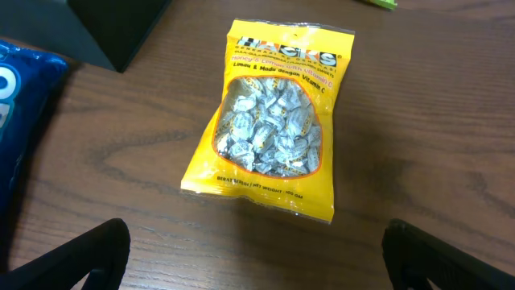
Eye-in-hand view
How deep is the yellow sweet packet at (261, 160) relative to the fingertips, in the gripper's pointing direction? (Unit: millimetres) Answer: 92 mm
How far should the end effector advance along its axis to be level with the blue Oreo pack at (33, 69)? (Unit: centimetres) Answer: 13.7 cm
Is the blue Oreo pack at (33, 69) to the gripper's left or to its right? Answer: Left
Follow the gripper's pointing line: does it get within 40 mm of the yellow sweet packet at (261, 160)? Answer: Yes
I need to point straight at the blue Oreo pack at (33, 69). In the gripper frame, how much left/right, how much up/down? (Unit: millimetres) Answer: 176 mm to the left, then 40 mm up
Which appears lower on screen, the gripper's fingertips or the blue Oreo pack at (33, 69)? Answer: The gripper's fingertips
